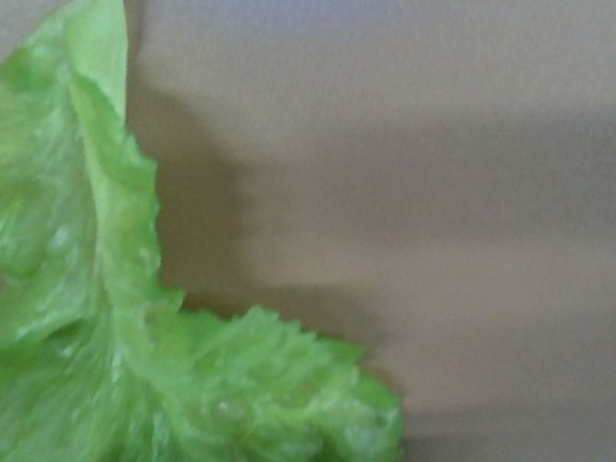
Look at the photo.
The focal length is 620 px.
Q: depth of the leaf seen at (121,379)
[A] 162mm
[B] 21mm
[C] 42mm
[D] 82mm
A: [A] 162mm
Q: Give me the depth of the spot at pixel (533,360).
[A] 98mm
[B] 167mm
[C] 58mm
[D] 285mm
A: [B] 167mm
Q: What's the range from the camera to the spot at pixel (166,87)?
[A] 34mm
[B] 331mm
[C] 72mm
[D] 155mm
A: [D] 155mm
